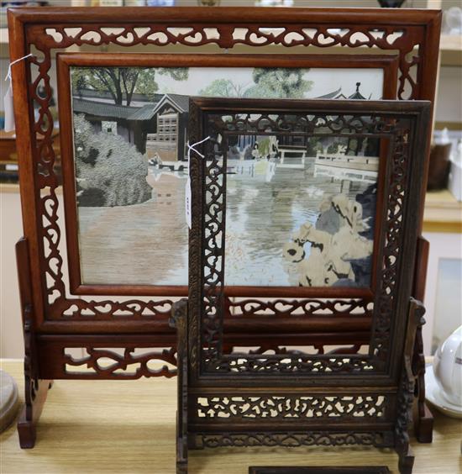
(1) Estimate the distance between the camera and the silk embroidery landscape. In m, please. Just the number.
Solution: 1.20
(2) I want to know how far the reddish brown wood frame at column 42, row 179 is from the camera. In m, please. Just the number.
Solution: 1.20
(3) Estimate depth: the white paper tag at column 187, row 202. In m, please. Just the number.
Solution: 1.15
